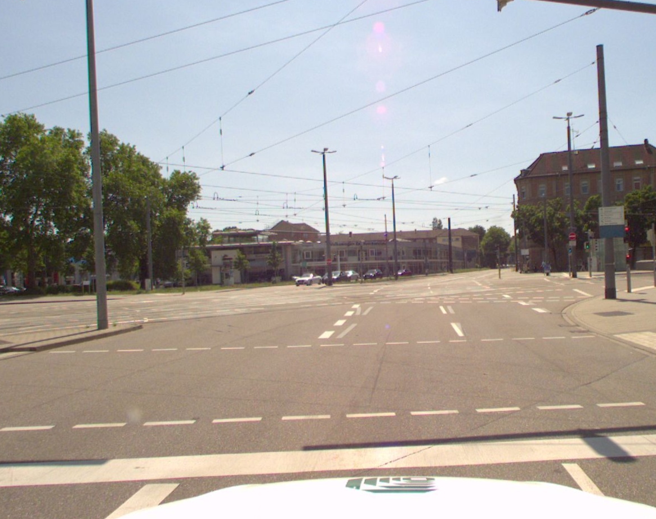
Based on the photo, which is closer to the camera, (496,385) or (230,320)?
(496,385)

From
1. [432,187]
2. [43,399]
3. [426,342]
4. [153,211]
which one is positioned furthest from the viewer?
[153,211]

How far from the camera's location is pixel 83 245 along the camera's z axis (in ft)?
219

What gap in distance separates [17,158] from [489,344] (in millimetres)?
59398

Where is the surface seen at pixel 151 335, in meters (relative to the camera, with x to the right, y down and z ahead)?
(-4.50, 1.96, 14.69)

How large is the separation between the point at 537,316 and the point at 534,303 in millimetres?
5338

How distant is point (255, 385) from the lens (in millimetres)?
7591

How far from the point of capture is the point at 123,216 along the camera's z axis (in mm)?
66992

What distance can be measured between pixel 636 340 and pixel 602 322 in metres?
3.62

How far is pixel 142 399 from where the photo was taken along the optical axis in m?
7.06

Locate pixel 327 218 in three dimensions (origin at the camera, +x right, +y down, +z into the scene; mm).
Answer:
(191, -4031, 56426)

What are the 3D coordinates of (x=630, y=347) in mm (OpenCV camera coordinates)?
(5768, 1657, 9793)

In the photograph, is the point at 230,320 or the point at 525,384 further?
the point at 230,320

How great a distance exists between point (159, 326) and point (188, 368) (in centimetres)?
811

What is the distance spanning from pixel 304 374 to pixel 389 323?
7.96 m

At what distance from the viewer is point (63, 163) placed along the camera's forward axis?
60.5 meters

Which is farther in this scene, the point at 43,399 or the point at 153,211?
the point at 153,211

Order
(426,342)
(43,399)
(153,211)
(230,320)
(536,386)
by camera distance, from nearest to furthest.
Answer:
(536,386) < (43,399) < (426,342) < (230,320) < (153,211)

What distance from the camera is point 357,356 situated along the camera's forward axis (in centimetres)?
976

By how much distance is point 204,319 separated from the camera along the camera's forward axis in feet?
62.0

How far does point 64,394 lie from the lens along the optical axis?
24.5 ft

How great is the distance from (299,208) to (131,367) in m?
24.7

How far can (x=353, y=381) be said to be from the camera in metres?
7.62
